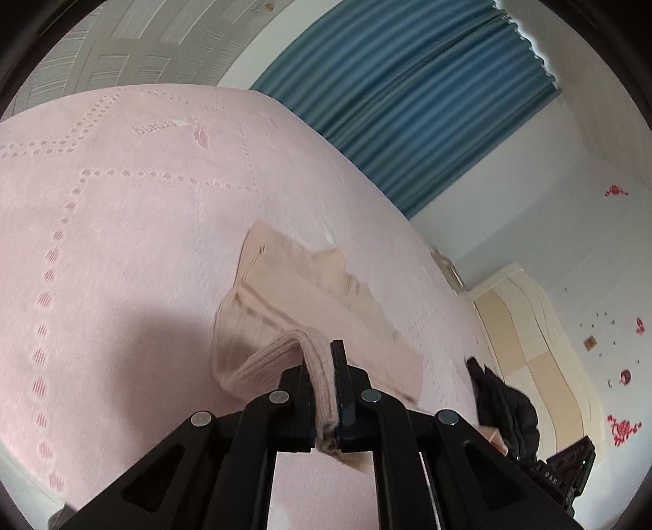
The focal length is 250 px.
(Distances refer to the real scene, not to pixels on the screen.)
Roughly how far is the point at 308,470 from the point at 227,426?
0.211 metres

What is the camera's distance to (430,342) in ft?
2.226

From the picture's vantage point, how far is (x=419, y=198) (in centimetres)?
215.0

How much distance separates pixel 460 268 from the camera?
7.988ft

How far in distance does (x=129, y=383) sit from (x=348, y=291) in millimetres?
399

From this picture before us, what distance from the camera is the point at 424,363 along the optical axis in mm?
572

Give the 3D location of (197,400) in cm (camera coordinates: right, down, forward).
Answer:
(-11.3, 10.6, 19.0)

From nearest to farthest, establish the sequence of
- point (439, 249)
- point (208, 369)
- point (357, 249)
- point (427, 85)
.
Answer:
1. point (208, 369)
2. point (357, 249)
3. point (427, 85)
4. point (439, 249)

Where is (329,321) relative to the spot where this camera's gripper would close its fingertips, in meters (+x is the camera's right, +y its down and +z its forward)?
(0.010, 0.023, 0.250)

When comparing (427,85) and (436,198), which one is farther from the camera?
(436,198)

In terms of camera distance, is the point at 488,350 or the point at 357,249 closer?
the point at 357,249

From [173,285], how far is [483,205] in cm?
268.6

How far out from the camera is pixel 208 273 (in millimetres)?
281

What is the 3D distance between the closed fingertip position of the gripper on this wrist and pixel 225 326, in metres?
0.164

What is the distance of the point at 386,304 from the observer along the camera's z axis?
593 millimetres

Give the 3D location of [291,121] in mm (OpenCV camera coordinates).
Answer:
(-162, -837, 1101)

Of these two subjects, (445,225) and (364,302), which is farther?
(445,225)

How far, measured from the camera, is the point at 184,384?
0.190 metres

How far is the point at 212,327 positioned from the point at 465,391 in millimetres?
824

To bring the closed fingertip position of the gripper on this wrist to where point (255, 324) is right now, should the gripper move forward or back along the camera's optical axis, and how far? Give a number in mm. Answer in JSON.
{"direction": "forward", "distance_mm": 155}

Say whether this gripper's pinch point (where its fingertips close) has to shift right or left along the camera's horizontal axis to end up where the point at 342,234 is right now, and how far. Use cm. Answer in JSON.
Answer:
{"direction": "right", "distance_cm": 5.2}

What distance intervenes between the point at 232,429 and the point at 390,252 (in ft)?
2.865

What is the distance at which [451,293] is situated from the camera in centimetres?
137.3

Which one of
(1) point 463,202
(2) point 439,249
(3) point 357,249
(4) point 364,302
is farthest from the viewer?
(2) point 439,249

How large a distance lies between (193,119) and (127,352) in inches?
22.59

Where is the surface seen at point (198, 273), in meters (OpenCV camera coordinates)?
(-0.146, -0.011, 0.271)

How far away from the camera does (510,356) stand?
1363mm
